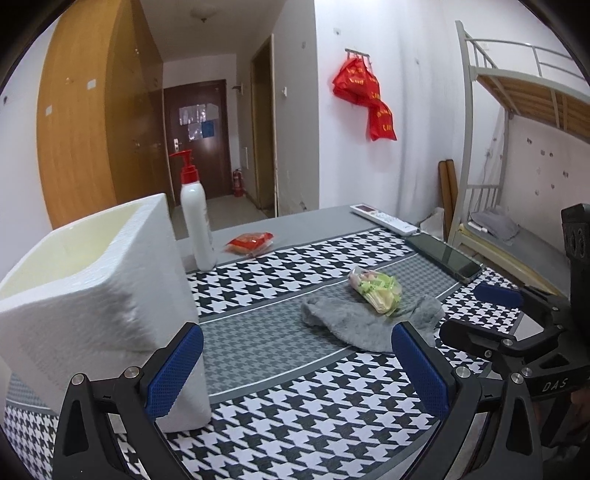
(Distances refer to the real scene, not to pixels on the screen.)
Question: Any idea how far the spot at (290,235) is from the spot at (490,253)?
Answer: 125.5 centimetres.

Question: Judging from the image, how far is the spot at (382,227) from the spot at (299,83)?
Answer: 136.3 centimetres.

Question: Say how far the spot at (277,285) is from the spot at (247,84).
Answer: 308.9 centimetres.

